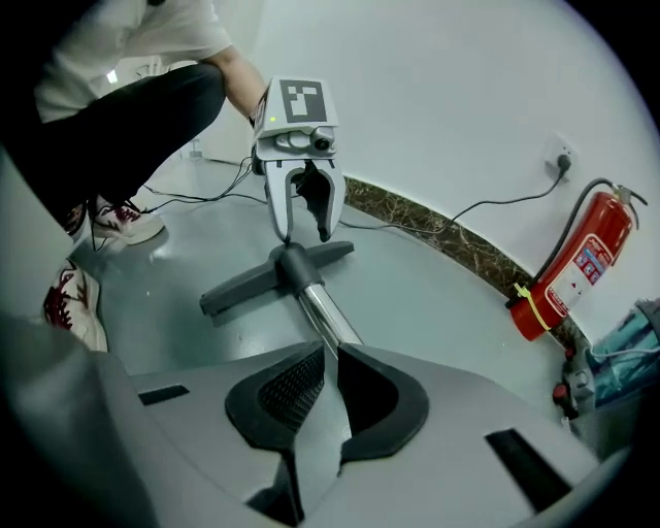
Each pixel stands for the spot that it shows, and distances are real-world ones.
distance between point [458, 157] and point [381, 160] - 22.9 centimetres
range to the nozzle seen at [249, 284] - 20.8 centimetres
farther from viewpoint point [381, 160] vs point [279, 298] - Point [381, 160]
